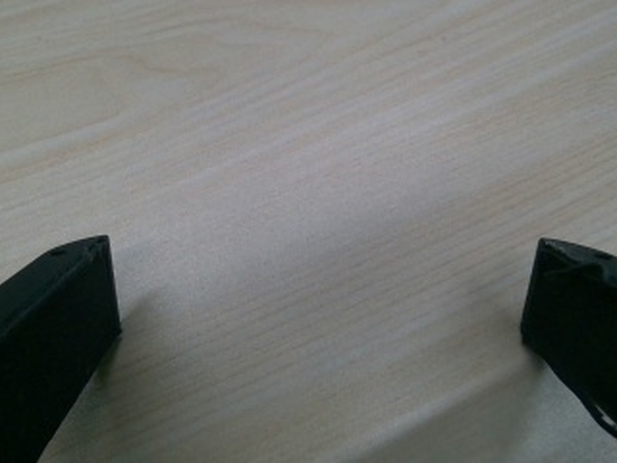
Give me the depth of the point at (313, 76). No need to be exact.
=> About 134 mm.
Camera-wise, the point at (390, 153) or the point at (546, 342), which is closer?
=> The point at (546, 342).
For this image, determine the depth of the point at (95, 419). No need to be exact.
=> About 89 mm.
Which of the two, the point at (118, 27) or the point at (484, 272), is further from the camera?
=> The point at (118, 27).
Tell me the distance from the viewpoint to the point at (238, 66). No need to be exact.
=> About 135 mm.
